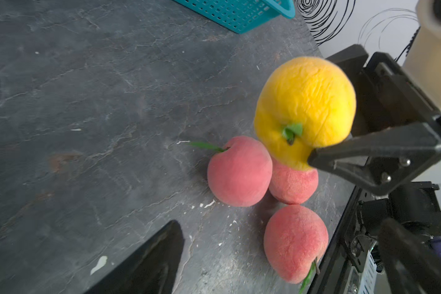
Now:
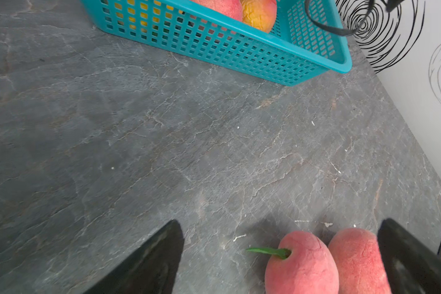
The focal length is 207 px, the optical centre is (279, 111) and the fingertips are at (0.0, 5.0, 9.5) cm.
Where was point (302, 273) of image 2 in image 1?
[241, 153]
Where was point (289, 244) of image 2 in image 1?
[231, 143]
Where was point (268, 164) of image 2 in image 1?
[214, 90]
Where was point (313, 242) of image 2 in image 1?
[252, 139]
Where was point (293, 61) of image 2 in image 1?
out of view
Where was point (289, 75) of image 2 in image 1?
[239, 19]
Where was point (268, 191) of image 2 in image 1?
[212, 111]
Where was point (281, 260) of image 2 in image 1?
[223, 151]
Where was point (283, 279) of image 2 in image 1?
[223, 161]
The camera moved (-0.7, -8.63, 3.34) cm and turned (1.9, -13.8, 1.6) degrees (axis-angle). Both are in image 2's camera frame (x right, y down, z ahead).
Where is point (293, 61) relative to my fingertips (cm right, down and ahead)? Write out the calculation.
In image 1: out of view, so can't triangulate
Depth by eye ≈ 28.5 cm
Right of the camera ≈ 1.9 cm
Down from the camera ≈ -6.4 cm
Offset = (right, down, depth) - fingertips = (1.9, -6.4, 28.5) - (0.0, 5.0, 9.5) = (1.9, -11.4, 19.0) cm
Between the fingers? no
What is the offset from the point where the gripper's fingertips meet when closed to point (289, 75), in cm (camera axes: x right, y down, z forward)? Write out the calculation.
In image 1: (239, 19)
Lens distortion: small
Without the rotation = (239, 19) rotated by (-1.9, 13.8, -1.6) degrees = (287, 29)
Shift in y = 29 - 75 = -46 px
Pixels from centre = 29 - 111 = -82 px
Depth = (focal length * move down - pixels from centre * move ahead) / shift = (207 * (-8.63) - (-82) * 3.34) / (-46) = (-1786.41 - (-273.88)) / (-46) = -1512.53 / (-46) = 32.9 cm
Right of the camera ≈ 1.5 cm
Down from the camera ≈ -5.3 cm
Offset = (right, down, depth) - fingertips = (1.5, -5.3, 32.9) - (0.0, 5.0, 9.5) = (1.5, -10.3, 23.4) cm
Between the fingers? no
